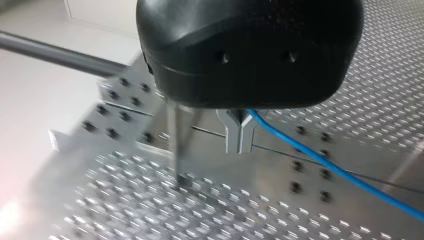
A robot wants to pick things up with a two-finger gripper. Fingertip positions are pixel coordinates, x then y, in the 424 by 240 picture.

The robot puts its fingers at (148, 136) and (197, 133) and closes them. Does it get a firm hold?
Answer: Yes

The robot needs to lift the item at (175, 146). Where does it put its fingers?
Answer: [[159, 143], [187, 141]]

